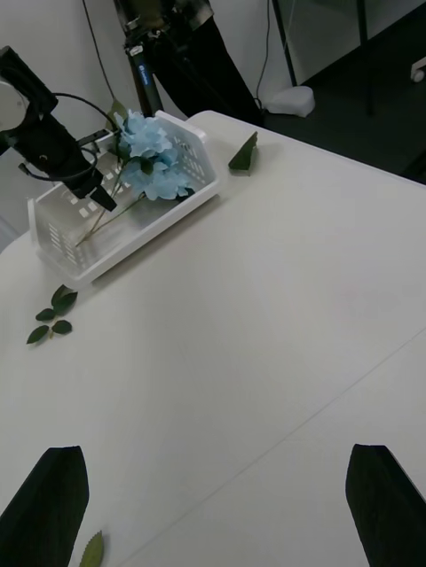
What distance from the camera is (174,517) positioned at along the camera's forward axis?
1.138 ft

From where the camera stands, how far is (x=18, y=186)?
2000 millimetres

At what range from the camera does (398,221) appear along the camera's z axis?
46.6cm

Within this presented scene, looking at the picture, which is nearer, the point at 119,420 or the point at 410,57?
the point at 119,420

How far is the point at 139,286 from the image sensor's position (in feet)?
2.001

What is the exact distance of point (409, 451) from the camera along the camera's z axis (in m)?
0.302

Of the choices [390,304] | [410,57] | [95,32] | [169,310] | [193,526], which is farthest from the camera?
[410,57]

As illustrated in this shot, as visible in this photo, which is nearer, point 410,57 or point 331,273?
point 331,273

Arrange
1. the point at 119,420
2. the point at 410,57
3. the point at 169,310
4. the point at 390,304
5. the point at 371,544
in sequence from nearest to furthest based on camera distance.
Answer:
the point at 371,544
the point at 390,304
the point at 119,420
the point at 169,310
the point at 410,57

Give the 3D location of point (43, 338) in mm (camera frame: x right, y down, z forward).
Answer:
(-301, 99, 631)

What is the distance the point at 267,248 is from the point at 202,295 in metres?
0.123

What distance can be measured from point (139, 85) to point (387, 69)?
5.849ft

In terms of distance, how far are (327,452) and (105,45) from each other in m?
2.191

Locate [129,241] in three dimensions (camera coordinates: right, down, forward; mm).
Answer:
(-145, -80, 640)

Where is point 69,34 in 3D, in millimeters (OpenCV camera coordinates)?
(-708, -1281, 1758)

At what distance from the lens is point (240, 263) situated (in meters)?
0.542

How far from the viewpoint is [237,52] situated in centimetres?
214.6

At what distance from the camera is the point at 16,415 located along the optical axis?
0.534 m

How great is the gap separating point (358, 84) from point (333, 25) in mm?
470

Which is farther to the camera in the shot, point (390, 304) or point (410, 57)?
point (410, 57)

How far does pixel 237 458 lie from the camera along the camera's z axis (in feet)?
1.175

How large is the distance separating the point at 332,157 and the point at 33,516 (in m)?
0.662

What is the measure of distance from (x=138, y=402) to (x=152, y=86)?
1.046 metres
